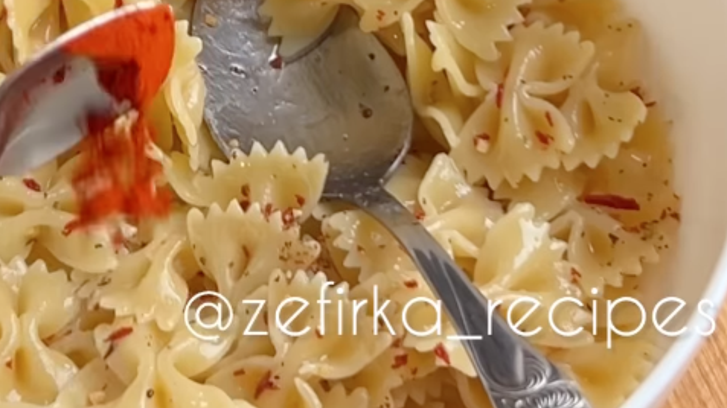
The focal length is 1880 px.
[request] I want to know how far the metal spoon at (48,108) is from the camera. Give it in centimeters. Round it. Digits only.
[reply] 38
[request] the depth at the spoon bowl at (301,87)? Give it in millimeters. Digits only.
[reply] 428
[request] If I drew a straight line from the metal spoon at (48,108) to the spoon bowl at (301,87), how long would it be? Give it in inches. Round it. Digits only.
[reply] 3
